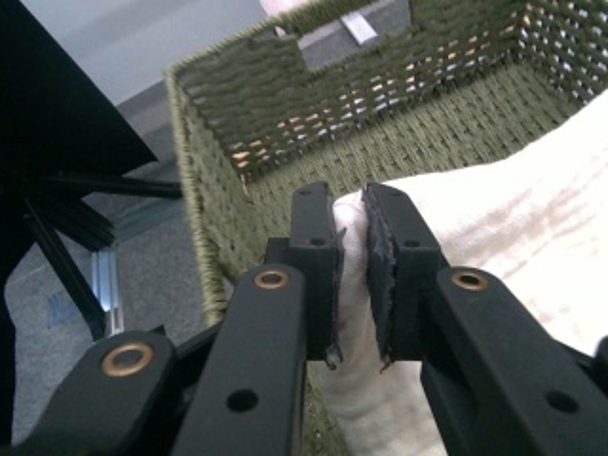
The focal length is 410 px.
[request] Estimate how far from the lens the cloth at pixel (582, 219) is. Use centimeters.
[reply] 12.5 cm.
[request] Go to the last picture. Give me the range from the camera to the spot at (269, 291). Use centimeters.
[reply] 7.5 cm.
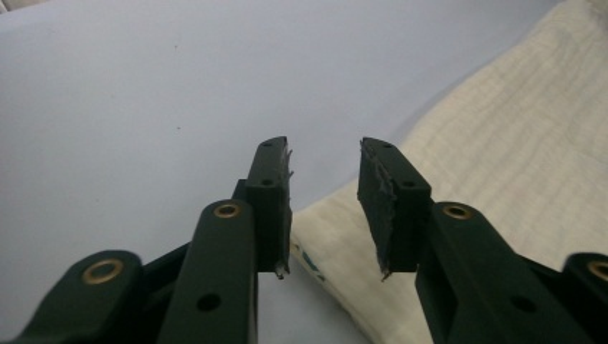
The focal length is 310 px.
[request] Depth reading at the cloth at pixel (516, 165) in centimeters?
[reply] 16.2 cm.
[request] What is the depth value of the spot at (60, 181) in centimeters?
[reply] 15.5 cm.
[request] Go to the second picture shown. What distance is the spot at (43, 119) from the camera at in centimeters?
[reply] 18.1 cm.
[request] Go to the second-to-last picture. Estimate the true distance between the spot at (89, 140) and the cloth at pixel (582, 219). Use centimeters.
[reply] 120.0 cm.
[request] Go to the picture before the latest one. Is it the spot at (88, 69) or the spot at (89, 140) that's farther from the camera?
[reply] The spot at (88, 69).
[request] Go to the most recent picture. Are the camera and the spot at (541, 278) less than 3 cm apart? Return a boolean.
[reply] False
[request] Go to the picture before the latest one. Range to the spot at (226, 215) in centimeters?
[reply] 24.6 cm.
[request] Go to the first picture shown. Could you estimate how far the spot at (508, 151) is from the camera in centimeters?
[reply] 28.5 cm.
